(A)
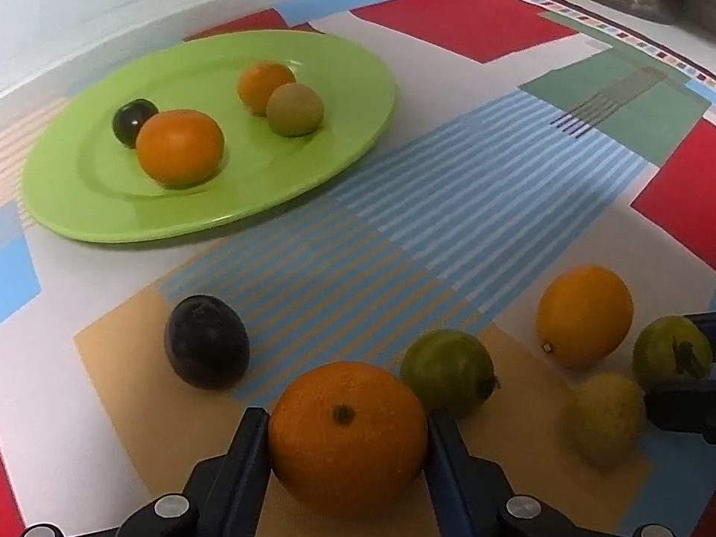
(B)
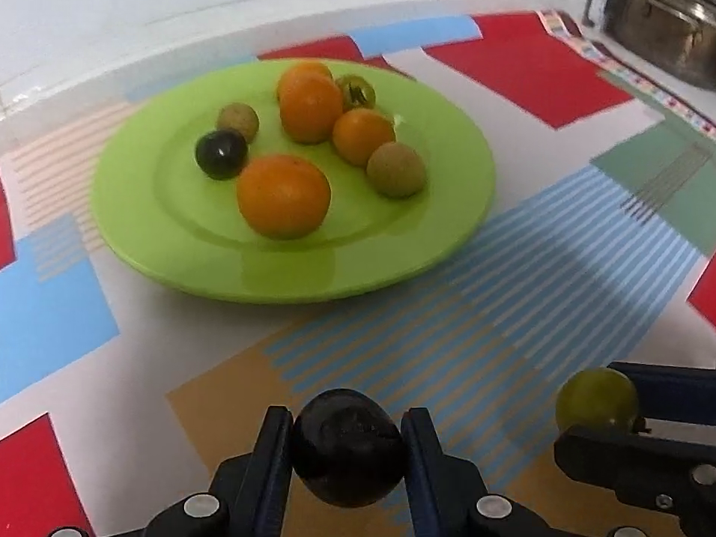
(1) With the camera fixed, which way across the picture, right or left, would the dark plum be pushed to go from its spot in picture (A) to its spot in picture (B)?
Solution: right
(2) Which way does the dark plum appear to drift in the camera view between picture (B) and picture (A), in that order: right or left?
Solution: left
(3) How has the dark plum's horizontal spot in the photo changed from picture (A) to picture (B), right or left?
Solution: right
